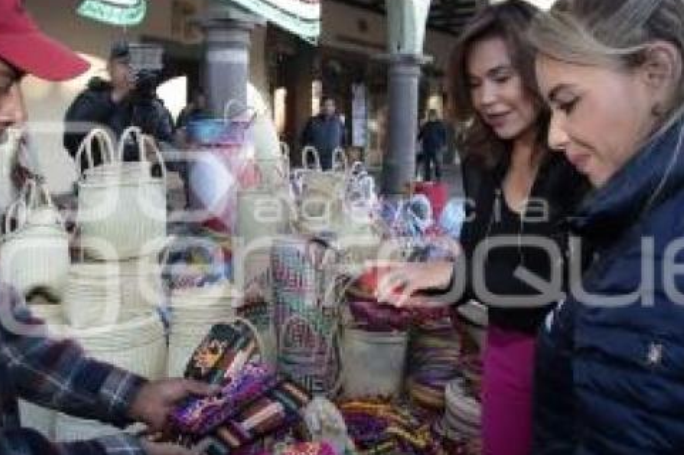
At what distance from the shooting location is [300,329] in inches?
98.4

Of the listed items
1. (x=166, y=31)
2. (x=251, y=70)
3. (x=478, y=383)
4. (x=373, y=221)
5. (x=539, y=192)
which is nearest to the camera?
(x=539, y=192)

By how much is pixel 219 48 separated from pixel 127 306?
4617 millimetres

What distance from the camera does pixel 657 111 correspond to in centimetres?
105

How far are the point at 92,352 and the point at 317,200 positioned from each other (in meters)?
1.49

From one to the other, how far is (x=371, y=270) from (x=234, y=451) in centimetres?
127

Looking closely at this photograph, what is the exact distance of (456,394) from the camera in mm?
2369

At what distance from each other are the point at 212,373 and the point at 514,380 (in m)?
0.80

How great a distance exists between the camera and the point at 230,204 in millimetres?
3765

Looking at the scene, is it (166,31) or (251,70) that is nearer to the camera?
(166,31)

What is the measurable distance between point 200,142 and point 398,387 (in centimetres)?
199

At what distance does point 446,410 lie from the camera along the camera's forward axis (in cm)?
244

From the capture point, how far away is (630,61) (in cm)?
104

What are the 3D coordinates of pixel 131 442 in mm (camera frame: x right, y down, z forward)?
(-348, 355, 1154)

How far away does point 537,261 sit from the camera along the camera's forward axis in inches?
74.5

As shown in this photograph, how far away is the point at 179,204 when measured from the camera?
447 cm

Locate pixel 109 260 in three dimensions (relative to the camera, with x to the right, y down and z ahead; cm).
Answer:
(-89, 12, 267)

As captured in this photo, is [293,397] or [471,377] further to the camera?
[471,377]

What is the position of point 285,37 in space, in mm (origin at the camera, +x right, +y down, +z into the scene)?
(-1104, -3689, 13820)

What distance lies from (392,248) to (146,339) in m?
1.08

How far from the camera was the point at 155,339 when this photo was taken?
2493 millimetres

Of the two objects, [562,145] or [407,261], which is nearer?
[562,145]

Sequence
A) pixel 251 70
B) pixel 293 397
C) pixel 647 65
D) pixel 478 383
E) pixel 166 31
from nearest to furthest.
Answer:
pixel 647 65 < pixel 293 397 < pixel 478 383 < pixel 166 31 < pixel 251 70
